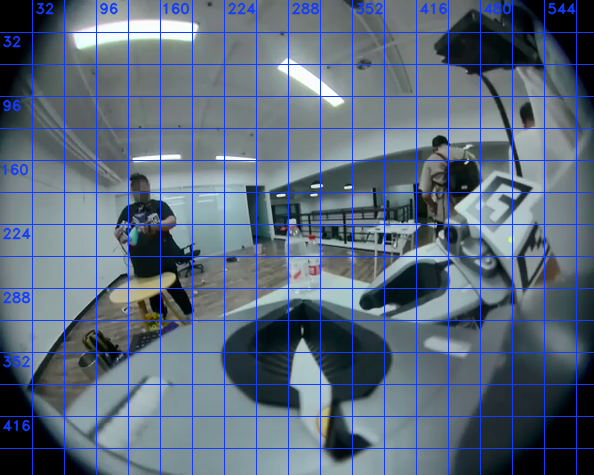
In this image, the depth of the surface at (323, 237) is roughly 440 cm.
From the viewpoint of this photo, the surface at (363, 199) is 445 cm away.
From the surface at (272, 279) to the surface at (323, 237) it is 253 cm.
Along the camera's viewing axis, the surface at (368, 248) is 294 cm out.
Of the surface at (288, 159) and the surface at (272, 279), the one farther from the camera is the surface at (288, 159).
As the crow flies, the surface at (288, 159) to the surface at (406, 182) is 416 cm.
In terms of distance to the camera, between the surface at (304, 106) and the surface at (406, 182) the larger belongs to the surface at (406, 182).
